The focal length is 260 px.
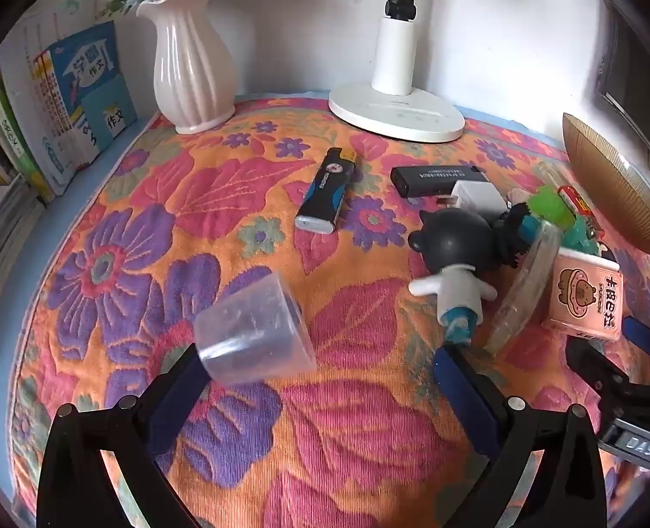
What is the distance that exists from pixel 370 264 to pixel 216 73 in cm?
23.8

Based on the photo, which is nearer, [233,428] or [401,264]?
[233,428]

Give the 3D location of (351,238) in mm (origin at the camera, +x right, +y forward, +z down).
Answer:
(15, 146, -14)

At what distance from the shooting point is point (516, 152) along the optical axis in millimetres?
234

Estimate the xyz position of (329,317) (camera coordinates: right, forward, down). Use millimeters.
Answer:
(2, 119, 24)

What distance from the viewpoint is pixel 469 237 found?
110 millimetres

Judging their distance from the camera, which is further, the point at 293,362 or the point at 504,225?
the point at 504,225

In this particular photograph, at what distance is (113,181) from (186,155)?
8.3cm

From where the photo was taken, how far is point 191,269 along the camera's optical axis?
0.428ft

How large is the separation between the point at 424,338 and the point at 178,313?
0.120 m

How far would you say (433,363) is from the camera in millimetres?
104

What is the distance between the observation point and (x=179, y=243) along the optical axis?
0.458 ft

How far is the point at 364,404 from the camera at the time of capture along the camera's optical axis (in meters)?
0.096

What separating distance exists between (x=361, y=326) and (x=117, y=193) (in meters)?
0.227

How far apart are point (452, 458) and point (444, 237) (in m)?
0.100

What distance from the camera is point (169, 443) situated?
0.191 feet

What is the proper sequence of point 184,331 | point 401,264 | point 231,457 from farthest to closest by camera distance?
point 401,264, point 184,331, point 231,457

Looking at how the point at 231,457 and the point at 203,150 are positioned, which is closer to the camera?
the point at 231,457

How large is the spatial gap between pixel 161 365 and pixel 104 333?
4.6cm

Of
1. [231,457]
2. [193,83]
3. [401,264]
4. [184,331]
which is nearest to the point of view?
[231,457]

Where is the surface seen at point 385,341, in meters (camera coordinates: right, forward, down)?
(0.027, 0.112, 0.035)

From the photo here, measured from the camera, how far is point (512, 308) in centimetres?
9.4

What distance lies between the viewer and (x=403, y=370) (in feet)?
0.342
